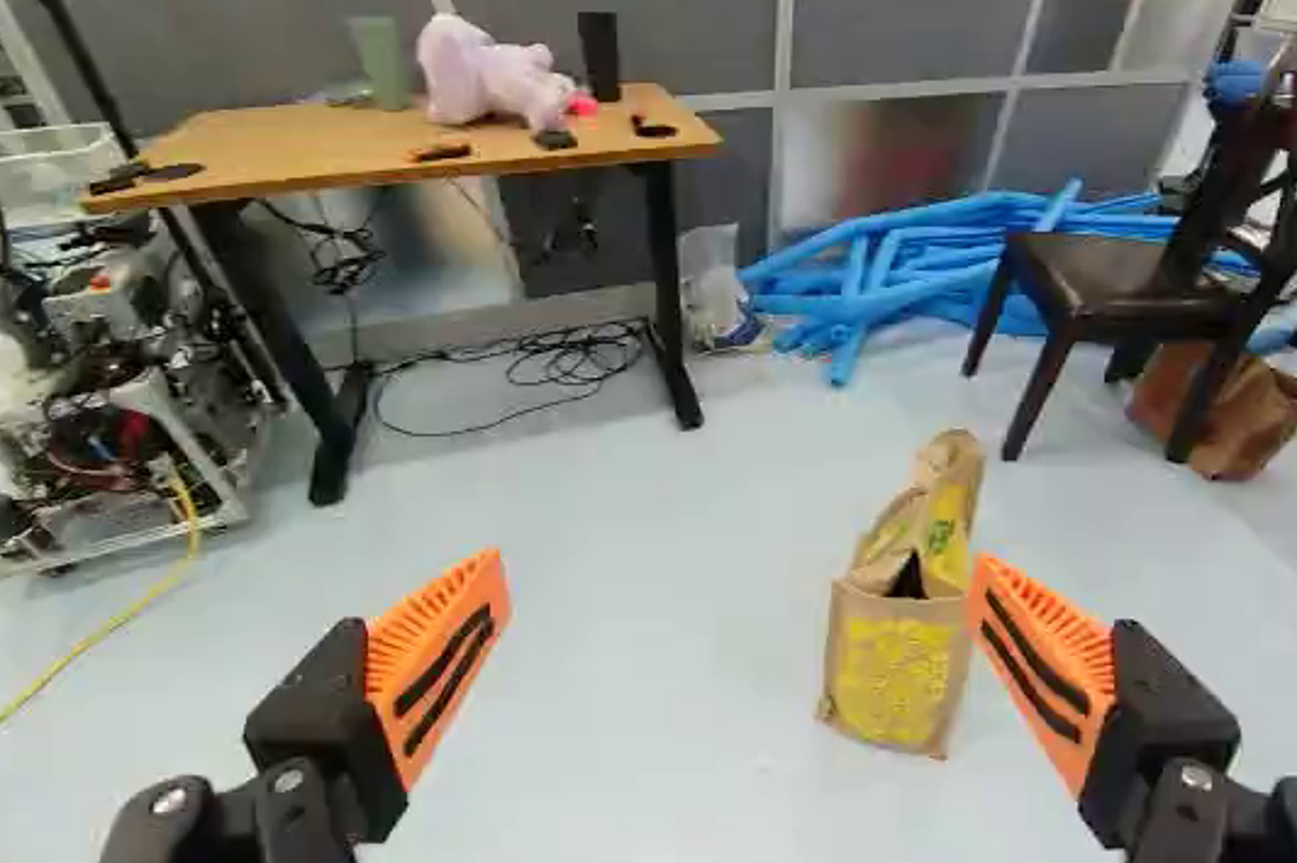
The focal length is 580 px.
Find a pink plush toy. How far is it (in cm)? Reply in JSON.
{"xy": [479, 79], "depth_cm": 113.1}
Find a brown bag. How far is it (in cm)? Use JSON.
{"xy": [1264, 403], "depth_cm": 129.1}
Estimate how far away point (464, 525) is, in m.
1.313
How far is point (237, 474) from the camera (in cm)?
125.0
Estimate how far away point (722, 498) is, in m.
1.380
